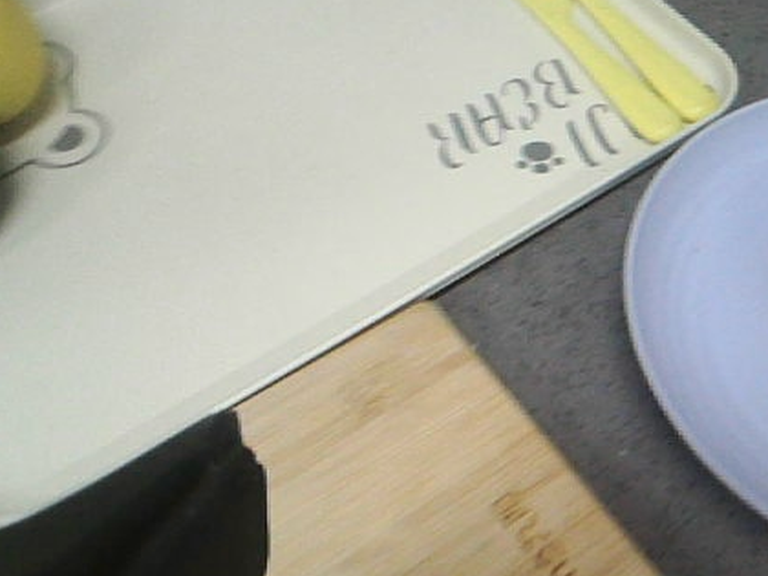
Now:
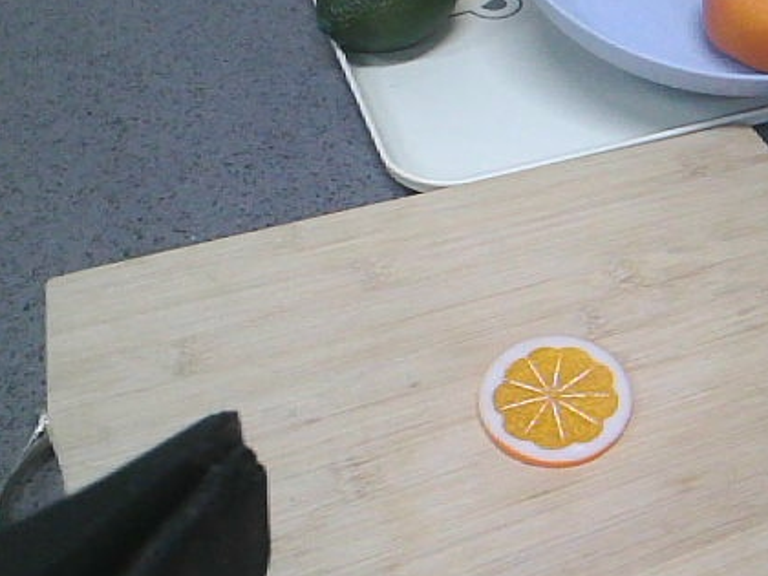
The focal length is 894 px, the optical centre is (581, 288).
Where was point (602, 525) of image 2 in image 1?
out of view
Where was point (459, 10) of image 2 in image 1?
[17, 161]
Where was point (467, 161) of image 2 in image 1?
[53, 454]
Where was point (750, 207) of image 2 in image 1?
[445, 452]
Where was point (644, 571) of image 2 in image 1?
out of view
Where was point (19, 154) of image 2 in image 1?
out of view
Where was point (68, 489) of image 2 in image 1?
out of view
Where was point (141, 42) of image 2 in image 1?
out of view
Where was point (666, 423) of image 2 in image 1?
out of view
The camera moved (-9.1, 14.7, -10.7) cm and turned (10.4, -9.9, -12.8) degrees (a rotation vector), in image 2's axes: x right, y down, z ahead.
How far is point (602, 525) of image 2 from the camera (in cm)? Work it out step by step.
In image 1: out of view, so can't triangulate
Estimated depth ≈ 30.2 cm
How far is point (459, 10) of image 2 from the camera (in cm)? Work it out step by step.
In image 1: (17, 161)
Lens distortion: small
Without the rotation = (17, 161) rotated by (-10.4, 9.9, 12.8) degrees = (241, 234)
Shift in y = 234 - 10 = 224 px
Pixels from centre = 234 - 288 = -54 px
Depth = (focal length * move down - pixels from centre * move ahead) / shift = (894 * 14.7 - (-54) * (-10.7)) / 224 = (13141.8 - 577.8) / 224 = 12564 / 224 = 56.1 cm
